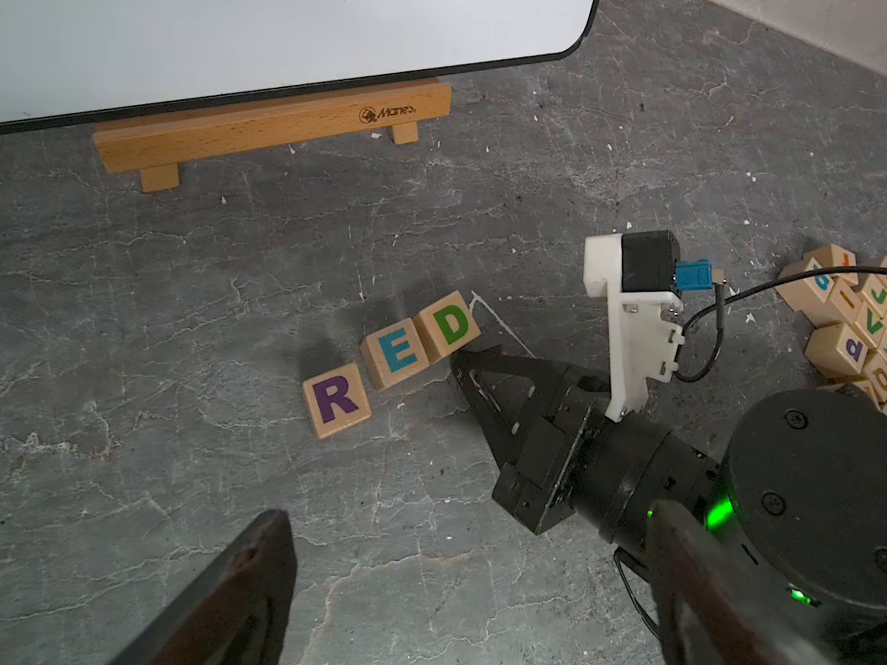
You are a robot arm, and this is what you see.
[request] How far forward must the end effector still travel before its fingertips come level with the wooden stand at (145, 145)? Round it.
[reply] Around 17 centimeters to go.
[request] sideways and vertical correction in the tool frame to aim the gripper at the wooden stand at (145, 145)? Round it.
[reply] Shift 16 centimeters to the left and 3 centimeters up.
